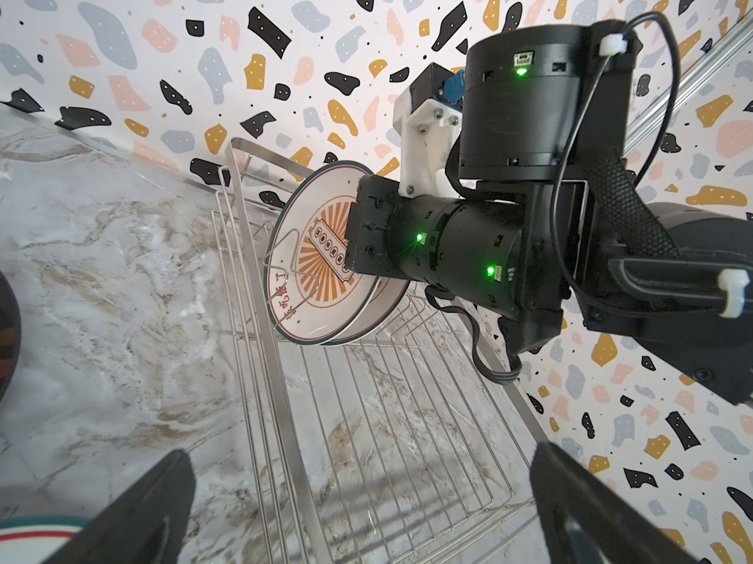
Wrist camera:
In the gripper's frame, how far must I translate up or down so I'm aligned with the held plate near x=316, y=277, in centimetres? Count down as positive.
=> 7.7
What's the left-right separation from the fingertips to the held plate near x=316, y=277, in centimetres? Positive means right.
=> -4.5
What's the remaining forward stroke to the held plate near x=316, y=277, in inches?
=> 9.6
